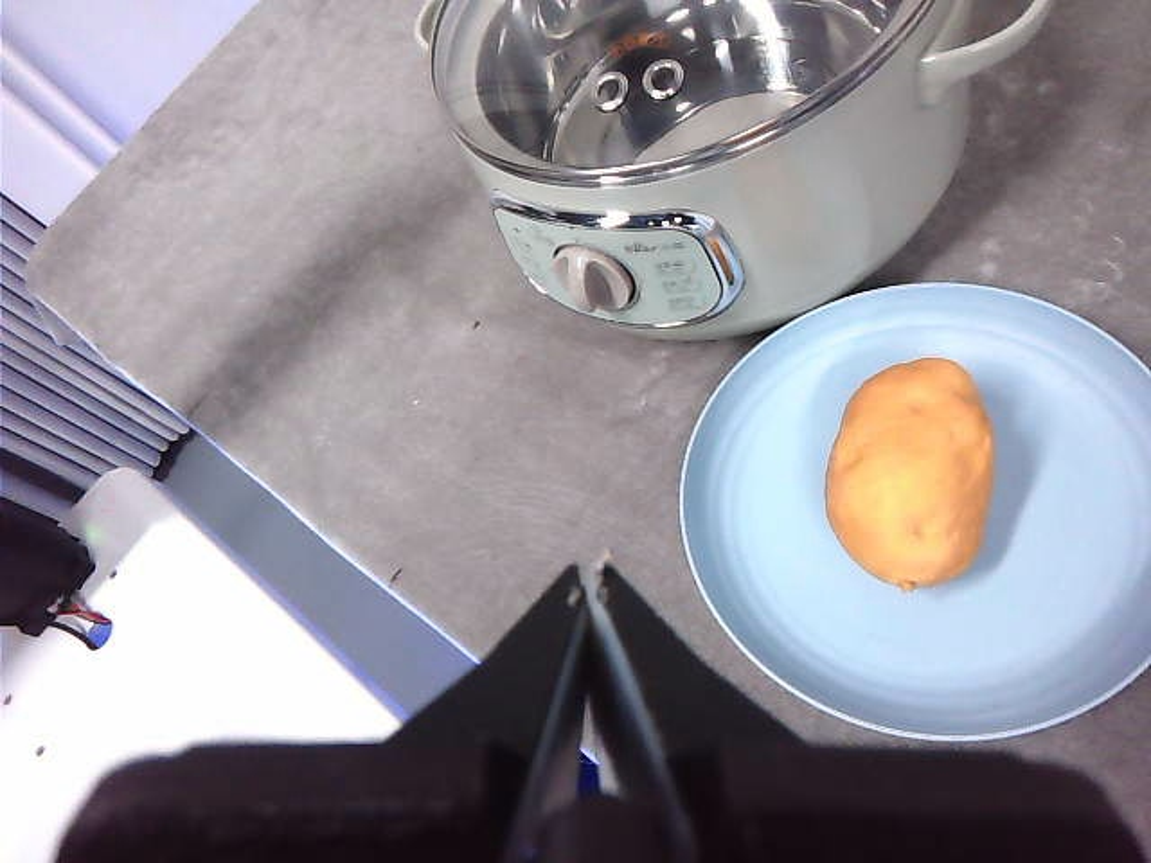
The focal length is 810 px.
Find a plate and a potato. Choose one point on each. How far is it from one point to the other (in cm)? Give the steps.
Plate: at (1061, 630), depth ≈ 31.2 cm
Potato: at (912, 471), depth ≈ 30.3 cm
Offset in the image plane ≈ 8.6 cm
Depth offset = 31.2 - 30.3 = 0.9 cm
Distance = √(offset in the image plane² + depth offset²) = √(8.6² + 0.9²) = 8.6 cm
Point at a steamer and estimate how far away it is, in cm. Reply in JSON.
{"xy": [810, 180], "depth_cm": 32.4}
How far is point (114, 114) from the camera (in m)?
1.296
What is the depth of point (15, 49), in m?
1.155
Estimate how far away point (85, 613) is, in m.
0.508
